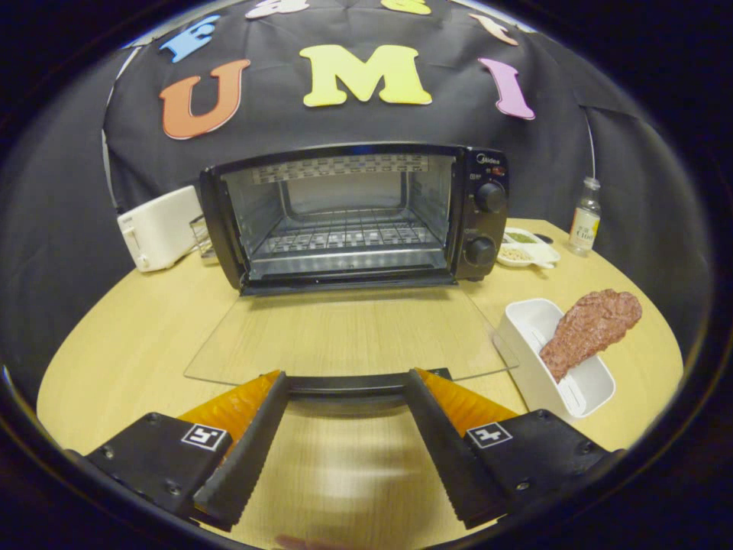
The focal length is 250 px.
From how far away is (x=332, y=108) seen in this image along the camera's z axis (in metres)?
0.486

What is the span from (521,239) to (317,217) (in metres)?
0.399

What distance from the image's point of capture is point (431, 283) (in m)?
0.284

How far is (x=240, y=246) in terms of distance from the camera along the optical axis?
0.257 m

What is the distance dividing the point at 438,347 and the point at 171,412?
0.900ft

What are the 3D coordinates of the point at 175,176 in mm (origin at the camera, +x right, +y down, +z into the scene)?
(-549, -340, 491)

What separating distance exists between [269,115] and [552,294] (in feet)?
2.486

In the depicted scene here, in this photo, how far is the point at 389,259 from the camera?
0.994 feet

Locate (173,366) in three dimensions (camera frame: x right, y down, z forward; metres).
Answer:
(-0.206, 0.114, 0.185)

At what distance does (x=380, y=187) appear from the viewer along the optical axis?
432mm

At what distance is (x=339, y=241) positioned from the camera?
349 millimetres

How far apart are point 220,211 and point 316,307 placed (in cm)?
16.9

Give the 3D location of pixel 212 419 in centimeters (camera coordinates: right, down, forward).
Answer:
(-6.5, 7.2, 7.1)

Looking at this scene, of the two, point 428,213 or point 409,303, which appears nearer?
point 409,303

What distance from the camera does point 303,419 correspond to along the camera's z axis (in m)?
0.156

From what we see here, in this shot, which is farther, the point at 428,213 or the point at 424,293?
the point at 428,213

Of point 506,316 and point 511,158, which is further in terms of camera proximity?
point 511,158

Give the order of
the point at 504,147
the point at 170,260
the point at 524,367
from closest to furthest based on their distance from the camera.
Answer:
the point at 524,367 → the point at 170,260 → the point at 504,147

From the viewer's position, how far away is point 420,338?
0.778 ft

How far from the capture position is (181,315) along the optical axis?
260 mm

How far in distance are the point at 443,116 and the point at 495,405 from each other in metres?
0.721

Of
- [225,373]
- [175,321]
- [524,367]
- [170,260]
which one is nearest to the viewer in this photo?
[524,367]

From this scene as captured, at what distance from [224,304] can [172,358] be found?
114 millimetres
